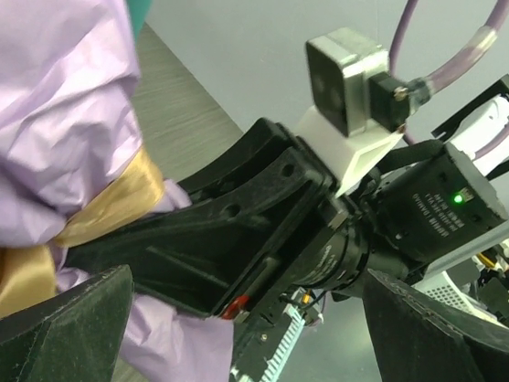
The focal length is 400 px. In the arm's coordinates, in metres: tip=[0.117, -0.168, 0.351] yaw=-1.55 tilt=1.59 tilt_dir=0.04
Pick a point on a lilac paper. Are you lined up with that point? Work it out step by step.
Lilac paper: pixel (3, 137)
Spot straight below the gripper: (150, 341)
Error right in the image ≈ -0.088 m
Error up in the image ≈ 0.007 m
Image right, in the arm's axes = (cos(yaw), sin(yaw)) = (cos(-1.55), sin(-1.55)) = (0.021, -1.000)
Image up, in the arm's axes = (-sin(yaw), cos(yaw)) = (1.000, 0.021)
Move = error right × image right + error up × image up = -0.088 × (0.021, -1.000) + 0.007 × (1.000, 0.021) = (0.005, 0.088) m
Goal = tip + move = (0.117, -0.168) + (0.005, 0.088) = (0.122, -0.080) m
Distance to move = √(0.005² + 0.088²) = 0.088 m
Lined up (within 0.02 m)? 0.088 ≥ 0.02, so no
